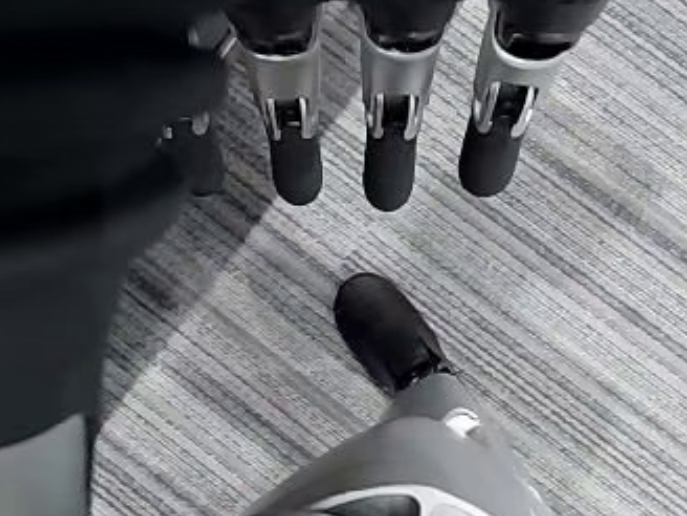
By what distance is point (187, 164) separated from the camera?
0.162 m

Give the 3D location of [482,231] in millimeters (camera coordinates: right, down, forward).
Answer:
(121, -22, 587)

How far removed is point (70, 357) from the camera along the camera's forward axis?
68 mm

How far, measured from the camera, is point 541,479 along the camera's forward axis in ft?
1.788

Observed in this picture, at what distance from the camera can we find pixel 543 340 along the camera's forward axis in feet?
1.860

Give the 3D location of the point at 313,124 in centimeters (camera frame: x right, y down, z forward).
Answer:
(-0.8, -3.3, 17.2)

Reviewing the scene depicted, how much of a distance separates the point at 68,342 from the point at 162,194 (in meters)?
0.018

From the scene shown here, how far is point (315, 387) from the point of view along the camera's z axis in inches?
22.62

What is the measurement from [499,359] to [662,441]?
0.153 metres

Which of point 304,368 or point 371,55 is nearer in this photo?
point 371,55

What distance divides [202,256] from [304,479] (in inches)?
18.01

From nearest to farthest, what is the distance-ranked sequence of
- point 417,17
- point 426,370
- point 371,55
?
point 417,17
point 371,55
point 426,370

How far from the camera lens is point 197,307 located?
59.2 cm

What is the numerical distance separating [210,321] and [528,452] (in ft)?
0.989

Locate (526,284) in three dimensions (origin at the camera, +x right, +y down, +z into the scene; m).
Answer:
(0.158, 0.023, 0.576)

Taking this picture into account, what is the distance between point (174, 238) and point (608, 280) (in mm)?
381

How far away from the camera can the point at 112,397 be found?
1.917 ft

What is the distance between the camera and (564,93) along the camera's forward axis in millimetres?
600

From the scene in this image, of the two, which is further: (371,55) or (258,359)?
(258,359)

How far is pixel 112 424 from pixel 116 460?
0.106 ft

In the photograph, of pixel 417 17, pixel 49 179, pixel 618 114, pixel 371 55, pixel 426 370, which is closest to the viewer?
pixel 49 179

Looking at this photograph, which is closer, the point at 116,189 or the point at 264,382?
the point at 116,189

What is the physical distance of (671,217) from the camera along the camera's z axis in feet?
1.895
